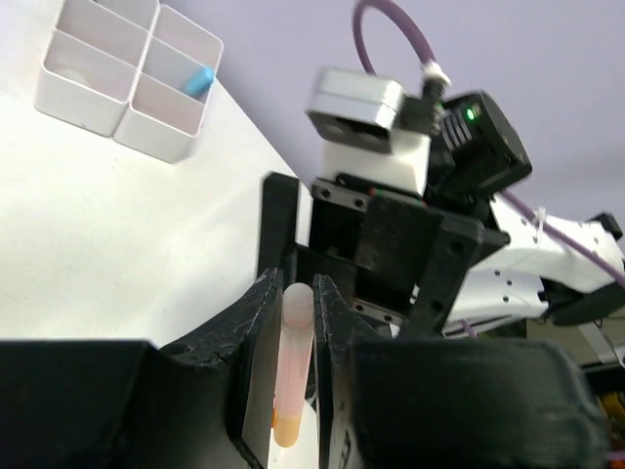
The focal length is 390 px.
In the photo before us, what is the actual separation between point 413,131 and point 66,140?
47.0cm

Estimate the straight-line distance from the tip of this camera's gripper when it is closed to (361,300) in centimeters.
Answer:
11.6

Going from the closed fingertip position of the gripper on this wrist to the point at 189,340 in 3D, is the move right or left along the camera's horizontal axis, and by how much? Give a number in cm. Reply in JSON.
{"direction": "left", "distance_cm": 2.0}

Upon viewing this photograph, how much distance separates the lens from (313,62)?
690 mm

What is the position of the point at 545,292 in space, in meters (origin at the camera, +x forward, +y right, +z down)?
(0.467, 0.286, 0.067)

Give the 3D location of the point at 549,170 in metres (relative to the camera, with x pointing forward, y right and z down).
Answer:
(0.612, 0.381, -0.109)

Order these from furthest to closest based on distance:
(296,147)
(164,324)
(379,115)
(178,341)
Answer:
1. (296,147)
2. (164,324)
3. (379,115)
4. (178,341)

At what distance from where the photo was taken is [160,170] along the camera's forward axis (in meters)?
0.56

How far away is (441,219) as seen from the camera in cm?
20.0

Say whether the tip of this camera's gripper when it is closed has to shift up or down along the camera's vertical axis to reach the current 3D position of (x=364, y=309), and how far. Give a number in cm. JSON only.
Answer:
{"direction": "down", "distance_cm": 3.1}

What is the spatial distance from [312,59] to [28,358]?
0.73 metres

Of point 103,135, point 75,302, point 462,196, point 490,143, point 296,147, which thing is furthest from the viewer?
point 296,147

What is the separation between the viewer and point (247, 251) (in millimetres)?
598

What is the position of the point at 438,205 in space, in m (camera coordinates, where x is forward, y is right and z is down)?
(0.282, 0.093, -0.024)

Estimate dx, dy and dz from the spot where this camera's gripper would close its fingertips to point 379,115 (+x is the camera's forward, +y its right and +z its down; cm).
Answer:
(2.1, 3.6, -7.1)

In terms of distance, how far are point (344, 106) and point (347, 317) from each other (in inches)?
4.43

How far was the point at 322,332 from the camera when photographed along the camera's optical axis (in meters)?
0.09

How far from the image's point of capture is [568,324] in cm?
46.1

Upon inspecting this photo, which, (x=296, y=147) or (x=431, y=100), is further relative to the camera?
(x=296, y=147)

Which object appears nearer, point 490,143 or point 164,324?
point 490,143

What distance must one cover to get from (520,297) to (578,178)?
27.1cm

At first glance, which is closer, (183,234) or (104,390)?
(104,390)

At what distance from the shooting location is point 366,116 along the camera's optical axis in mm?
172

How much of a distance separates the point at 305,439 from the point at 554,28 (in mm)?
658

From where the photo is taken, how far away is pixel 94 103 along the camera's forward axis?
46.7 centimetres

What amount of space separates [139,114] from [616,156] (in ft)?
2.23

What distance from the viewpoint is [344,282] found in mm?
243
